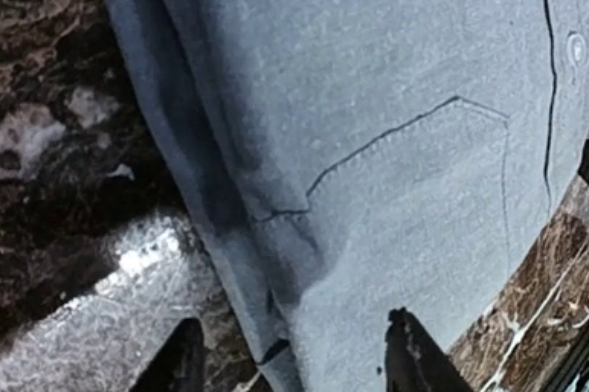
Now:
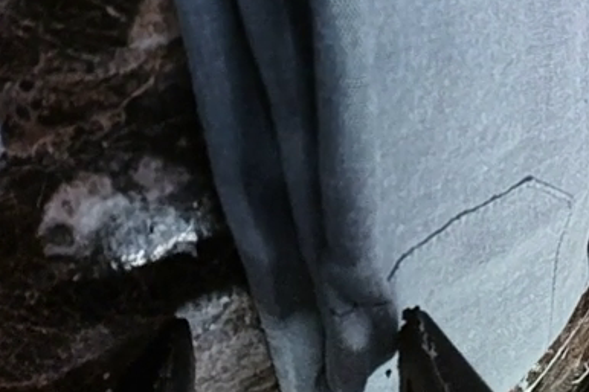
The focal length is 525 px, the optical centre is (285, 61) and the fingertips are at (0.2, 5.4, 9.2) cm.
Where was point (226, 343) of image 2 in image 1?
[174, 266]
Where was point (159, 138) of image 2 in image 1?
[88, 71]
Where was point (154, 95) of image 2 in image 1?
[81, 34]
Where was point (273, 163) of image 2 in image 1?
[188, 86]
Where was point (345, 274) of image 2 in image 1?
[254, 178]
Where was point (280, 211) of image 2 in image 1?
[203, 132]
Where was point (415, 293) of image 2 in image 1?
[348, 212]
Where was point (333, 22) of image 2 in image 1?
out of view
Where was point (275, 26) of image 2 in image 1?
out of view
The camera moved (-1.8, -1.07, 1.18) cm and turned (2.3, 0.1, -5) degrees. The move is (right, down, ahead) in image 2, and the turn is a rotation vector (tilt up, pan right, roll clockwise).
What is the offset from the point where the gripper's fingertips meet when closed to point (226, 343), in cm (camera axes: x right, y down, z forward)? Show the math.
Match in image 1: (174, 266)
Lens distortion: noticeable, but triangulation still works here
Without the rotation = (174, 266) rotated by (-2.3, -0.1, 5) degrees = (153, 280)
Disparity in x = 153 - 226 = -73 px
Pixels from centre = 153 - 285 = -132 px
Depth = (focal length * move right - pixels from centre * move ahead) / disparity = (525 * (-1.8) - (-132) * 1.18) / (-73) = (-945 - (-155.76)) / (-73) = -789.24 / (-73) = 10.8 cm
Right of the camera ≈ -1.4 cm
Down from the camera ≈ 6.5 cm
From the fingertips = (right, down, depth) - fingertips = (-1.4, 6.5, 10.8) - (0.2, 5.4, 9.2) = (-1.6, 1.1, 1.6) cm
Would closing now pinch that exact spot? maybe
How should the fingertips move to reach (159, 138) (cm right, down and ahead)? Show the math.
Match in image 1: (88, 71)
Lens distortion: too large to triangulate
Depth by eye ≈ 8.7 cm
Right of the camera = (x - centre x) * depth / focal length = (159 - 285) * 8.7 / 525 = -2.1 cm
Down from the camera = (y - centre y) * depth / focal length = (138 - 61) * 8.7 / 525 = 1.3 cm
From the fingertips = (right, down, depth) - fingertips = (-2.1, 1.3, 8.7) - (0.2, 5.4, 9.2) = (-2.3, -4.1, -0.5) cm
Would closing now pinch that exact spot? no
